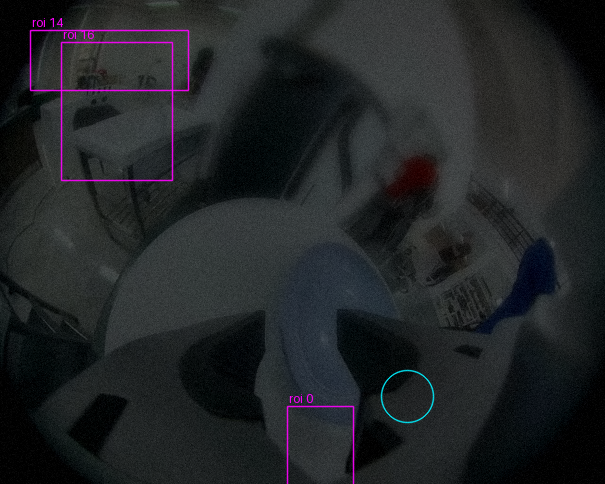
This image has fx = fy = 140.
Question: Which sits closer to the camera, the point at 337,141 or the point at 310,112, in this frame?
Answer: the point at 310,112

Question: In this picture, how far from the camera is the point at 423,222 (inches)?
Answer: 100.4 in

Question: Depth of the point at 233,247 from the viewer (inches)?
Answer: 6.3 in

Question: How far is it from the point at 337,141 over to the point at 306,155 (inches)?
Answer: 5.6 in

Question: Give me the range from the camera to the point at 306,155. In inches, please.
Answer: 21.4 in

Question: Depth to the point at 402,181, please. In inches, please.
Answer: 49.0 in

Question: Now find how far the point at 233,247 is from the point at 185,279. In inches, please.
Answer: 2.5 in

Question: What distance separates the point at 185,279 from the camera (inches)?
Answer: 4.4 in

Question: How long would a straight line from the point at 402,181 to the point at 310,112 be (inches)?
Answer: 51.7 in

